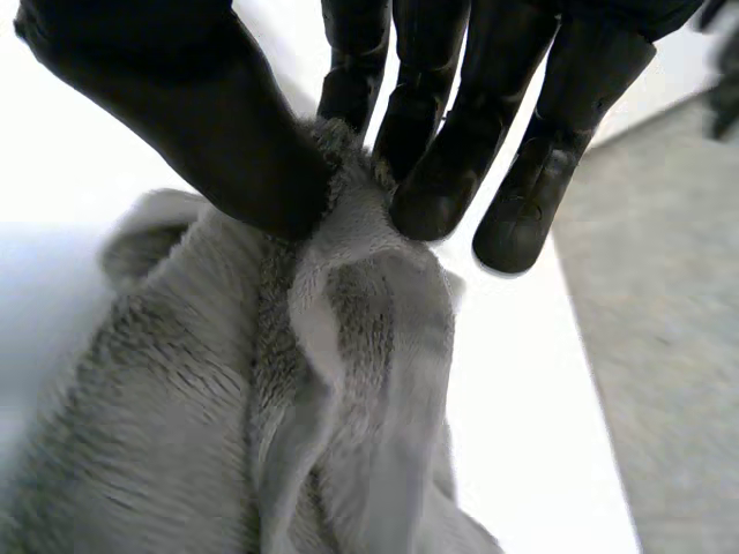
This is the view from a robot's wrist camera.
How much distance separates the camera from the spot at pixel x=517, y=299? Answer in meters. 0.548
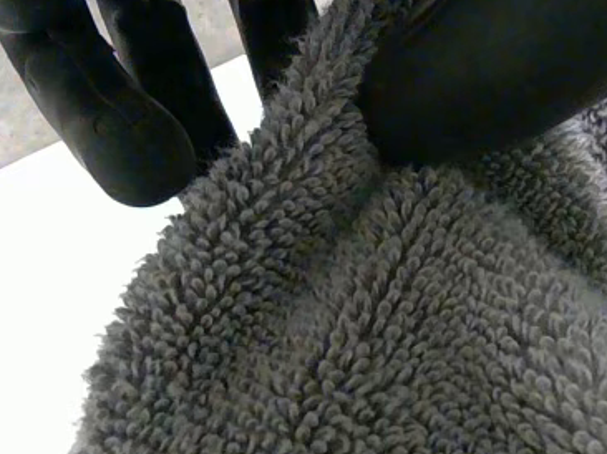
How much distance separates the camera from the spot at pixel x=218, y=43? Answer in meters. 0.696
